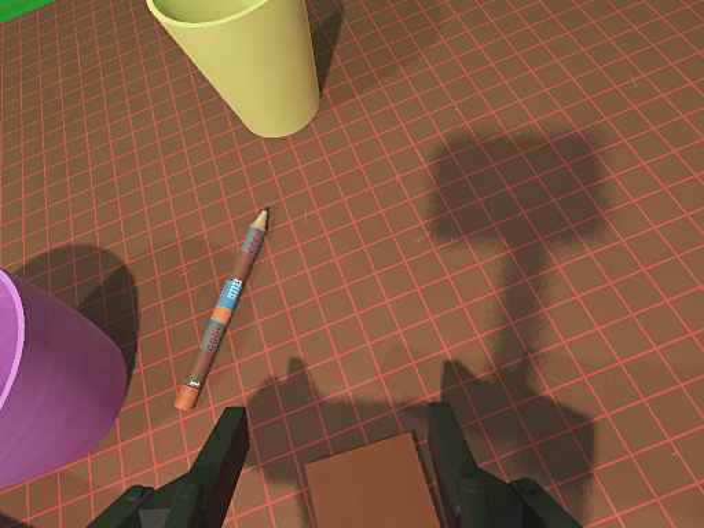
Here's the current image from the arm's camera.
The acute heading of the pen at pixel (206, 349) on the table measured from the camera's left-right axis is 72°.
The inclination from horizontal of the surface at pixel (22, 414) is 87°.
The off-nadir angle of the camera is 25°.
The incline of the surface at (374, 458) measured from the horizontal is 0°.
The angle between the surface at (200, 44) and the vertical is 8°.
